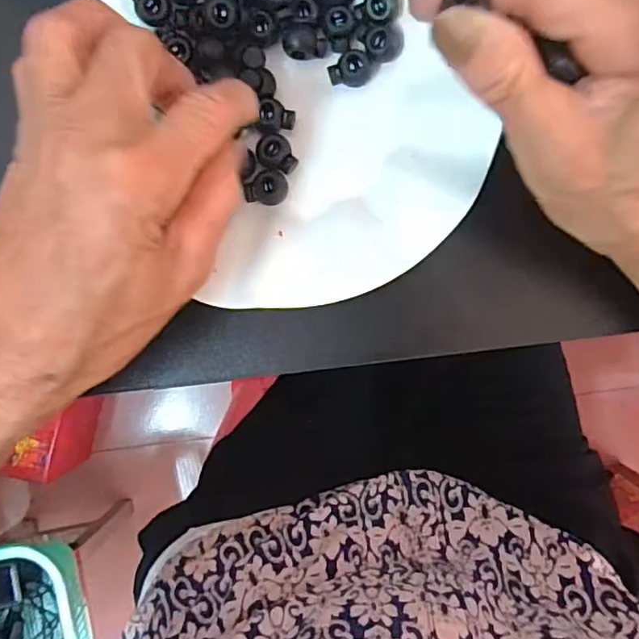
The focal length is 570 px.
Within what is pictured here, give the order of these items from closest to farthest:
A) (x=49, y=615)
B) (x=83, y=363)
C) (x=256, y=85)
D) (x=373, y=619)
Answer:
(x=83, y=363) < (x=256, y=85) < (x=373, y=619) < (x=49, y=615)

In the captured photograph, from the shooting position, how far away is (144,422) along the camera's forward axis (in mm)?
1131

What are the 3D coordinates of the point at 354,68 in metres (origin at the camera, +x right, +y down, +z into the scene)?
(0.015, -0.111, 0.245)

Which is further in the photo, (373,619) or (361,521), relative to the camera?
(361,521)

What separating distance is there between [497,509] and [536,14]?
0.290 m

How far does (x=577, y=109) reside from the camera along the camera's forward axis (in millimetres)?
169

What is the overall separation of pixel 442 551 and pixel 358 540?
0.171 ft

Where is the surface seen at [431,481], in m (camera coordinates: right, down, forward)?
(0.071, 0.102, 0.370)

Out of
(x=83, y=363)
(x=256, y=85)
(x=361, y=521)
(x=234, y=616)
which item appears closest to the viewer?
(x=83, y=363)

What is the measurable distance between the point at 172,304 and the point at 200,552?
24.1 centimetres

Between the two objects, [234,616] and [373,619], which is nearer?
[373,619]

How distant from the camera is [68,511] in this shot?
1.114 meters

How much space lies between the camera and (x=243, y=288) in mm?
245

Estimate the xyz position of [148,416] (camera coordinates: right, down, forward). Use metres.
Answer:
(-0.332, 0.186, 1.135)

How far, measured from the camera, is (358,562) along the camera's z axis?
0.346m

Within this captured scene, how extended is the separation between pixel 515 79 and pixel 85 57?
0.453 feet

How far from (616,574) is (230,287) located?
1.080 feet

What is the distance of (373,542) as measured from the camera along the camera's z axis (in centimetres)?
35.7

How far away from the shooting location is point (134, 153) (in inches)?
6.63

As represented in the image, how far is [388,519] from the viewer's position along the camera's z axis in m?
0.368

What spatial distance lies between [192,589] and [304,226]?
0.792 ft

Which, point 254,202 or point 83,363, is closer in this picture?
point 83,363

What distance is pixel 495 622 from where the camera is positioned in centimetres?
30.1
